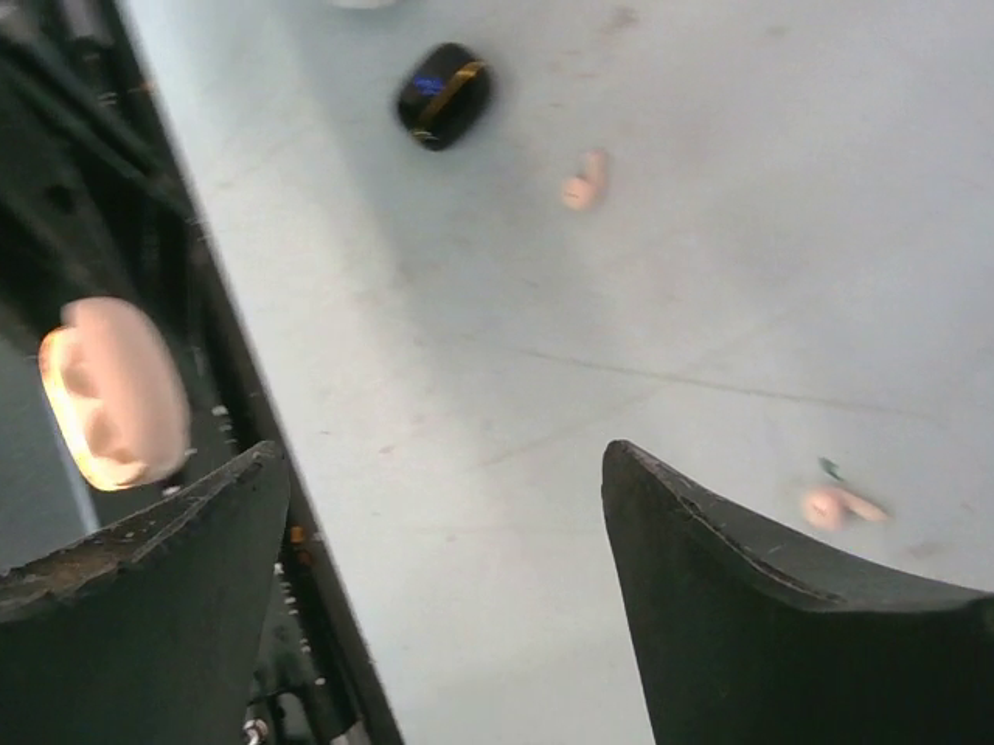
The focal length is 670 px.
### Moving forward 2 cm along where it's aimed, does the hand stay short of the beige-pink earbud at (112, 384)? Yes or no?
Yes

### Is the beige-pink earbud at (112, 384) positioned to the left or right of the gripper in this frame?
Left, no doubt.

